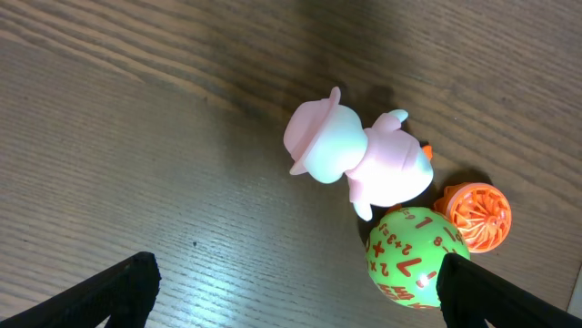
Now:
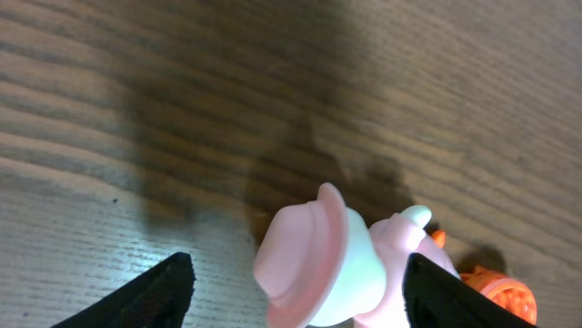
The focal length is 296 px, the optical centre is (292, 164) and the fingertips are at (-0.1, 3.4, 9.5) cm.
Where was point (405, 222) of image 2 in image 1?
[388, 116]
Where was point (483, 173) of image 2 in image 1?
[468, 107]
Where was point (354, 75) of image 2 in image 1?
[360, 29]
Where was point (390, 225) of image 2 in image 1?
[378, 121]
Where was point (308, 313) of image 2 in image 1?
[302, 155]
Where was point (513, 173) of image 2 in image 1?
[497, 110]
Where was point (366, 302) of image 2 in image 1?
[350, 159]
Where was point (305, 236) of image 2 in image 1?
[312, 114]
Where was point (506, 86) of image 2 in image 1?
[488, 41]
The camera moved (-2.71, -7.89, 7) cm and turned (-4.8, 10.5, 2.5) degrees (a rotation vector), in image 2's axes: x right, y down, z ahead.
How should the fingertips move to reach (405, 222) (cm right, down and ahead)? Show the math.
In image 1: (388, 116)
Lens distortion: small
With the camera's turn undone = (388, 116) rotated by (4.8, -10.5, -2.5) degrees = (329, 90)
Disparity in y = 90 − 222 = -132 px
Pixels from centre = 90 − 164 = -74 px
Depth = (focal length × move down − pixels from centre × move ahead) ÷ disparity = (296 × (-7.89) − (-74) × 7) ÷ (-132) = (-2335.44 − (-518)) ÷ (-132) = -1817.44 ÷ (-132) = 13.8 cm
Right of the camera = (x − centre x) × depth ÷ focal length = (405 − 292) × 13.8 ÷ 296 = 5.3 cm
Down from the camera = (y − centre y) × depth ÷ focal length = (222 − 164) × 13.8 ÷ 296 = 2.7 cm
Offset = (right, down, depth) − fingertips = (5.3, 2.7, 13.8) − (-0.1, 3.4, 9.5) = (5.4, -0.7, 4.3) cm
Is that point where the fingertips would close? no
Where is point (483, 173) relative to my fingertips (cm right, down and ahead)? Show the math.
In image 1: (468, 107)
Lens distortion: small
With the camera's turn undone = (468, 107) rotated by (4.8, -10.5, -2.5) degrees = (401, 81)
Disparity in y = 81 − 173 = -92 px
Pixels from centre = 81 − 164 = -83 px
Depth = (focal length × move down − pixels from centre × move ahead) ÷ disparity = (296 × (-7.89) − (-83) × 7) ÷ (-92) = (-2335.44 − (-581)) ÷ (-92) = -1754.44 ÷ (-92) = 19.1 cm
Right of the camera = (x − centre x) × depth ÷ focal length = (483 − 292) × 19.1 ÷ 296 = 12.3 cm
Down from the camera = (y − centre y) × depth ÷ focal length = (173 − 164) × 19.1 ÷ 296 = 0.6 cm
Offset = (right, down, depth) − fingertips = (12.3, 0.6, 19.1) − (-0.1, 3.4, 9.5) = (12.4, -2.8, 9.6) cm
Is that point where the fingertips would close? no
